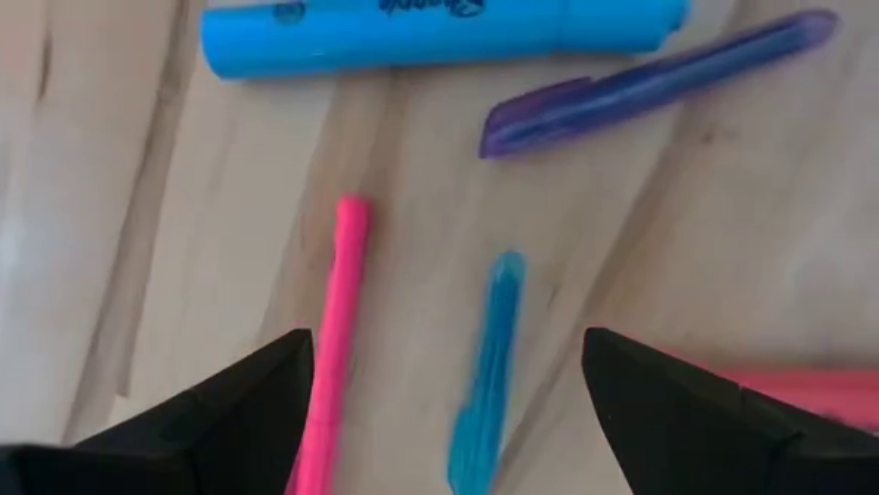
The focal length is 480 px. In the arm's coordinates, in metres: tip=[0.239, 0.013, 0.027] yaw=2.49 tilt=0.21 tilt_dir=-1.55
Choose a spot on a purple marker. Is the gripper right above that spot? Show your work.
Purple marker: at (656, 82)
Where the gripper would land: (460, 305)
Gap right in the image ≈ 0.050 m
Gap up in the image ≈ 0.065 m
Image right, in the arm's axes = (cos(yaw), sin(yaw)) = (cos(2.49), sin(2.49)) = (-0.795, 0.606)
Image up, in the arm's axes = (-sin(yaw), cos(yaw)) = (-0.606, -0.795)
Move = gap right · image right + gap up · image up = 0.050 · (-0.795, 0.606) + 0.065 · (-0.606, -0.795) = (-0.079, -0.021) m
New position = tip + move = (0.239, 0.013) + (-0.079, -0.021) = (0.160, -0.008) m
Length of the move = √((-0.079)² + (-0.021)²) = 0.082 m
Lined up (within 0.02 m)? 0.082 ≥ 0.02, so no
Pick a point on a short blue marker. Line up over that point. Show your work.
Short blue marker: at (483, 386)
Where the gripper would land: (460, 305)
Gap right in the image ≈ 0.008 m
Gap up in the image ≈ -0.027 m
Image right, in the arm's axes = (cos(yaw), sin(yaw)) = (cos(2.49), sin(2.49)) = (-0.795, 0.606)
Image up, in the arm's axes = (-sin(yaw), cos(yaw)) = (-0.606, -0.795)
Move = gap right · image right + gap up · image up = 0.008 · (-0.795, 0.606) + (-0.027) · (-0.606, -0.795) = (0.010, 0.026) m
New position = tip + move = (0.239, 0.013) + (0.010, 0.026) = (0.249, 0.039) m
Length of the move = √(0.010² + 0.026²) = 0.028 m
Lined up already (within 0.02 m)? 0.028 ≥ 0.02, so no
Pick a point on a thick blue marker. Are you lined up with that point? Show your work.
Thick blue marker: at (436, 34)
Where the gripper would land: (460, 305)
Gap right in the image ≈ -0.006 m
Gap up in the image ≈ 0.076 m
Image right, in the arm's axes = (cos(yaw), sin(yaw)) = (cos(2.49), sin(2.49)) = (-0.795, 0.606)
Image up, in the arm's axes = (-sin(yaw), cos(yaw)) = (-0.606, -0.795)
Move = gap right · image right + gap up · image up = -0.006 · (-0.795, 0.606) + 0.076 · (-0.606, -0.795) = (-0.041, -0.064) m
New position = tip + move = (0.239, 0.013) + (-0.041, -0.064) = (0.198, -0.051) m
Length of the move = √((-0.041)² + (-0.064)²) = 0.076 m
Lined up (within 0.02 m)? 0.076 ≥ 0.02, so no
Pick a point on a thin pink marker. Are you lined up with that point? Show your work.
Thin pink marker: at (327, 368)
Where the gripper would land: (460, 305)
Gap right in the image ≈ -0.043 m
Gap up in the image ≈ -0.020 m
Image right, in the arm's axes = (cos(yaw), sin(yaw)) = (cos(2.49), sin(2.49)) = (-0.795, 0.606)
Image up, in the arm's axes = (-sin(yaw), cos(yaw)) = (-0.606, -0.795)
Move = gap right · image right + gap up · image up = -0.043 · (-0.795, 0.606) + (-0.020) · (-0.606, -0.795) = (0.046, -0.010) m
New position = tip + move = (0.239, 0.013) + (0.046, -0.010) = (0.285, 0.003) m
Length of the move = √(0.046² + (-0.010)²) = 0.047 m
Lined up (within 0.02 m)? 0.047 ≥ 0.02, so no
